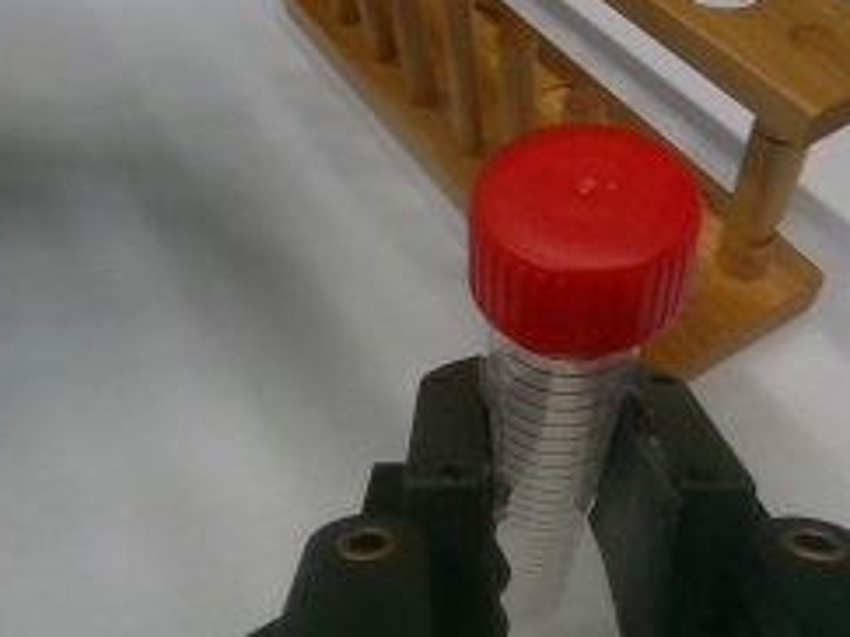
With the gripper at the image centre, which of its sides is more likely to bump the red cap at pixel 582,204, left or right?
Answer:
right
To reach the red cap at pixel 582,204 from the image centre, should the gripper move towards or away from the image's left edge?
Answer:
away from
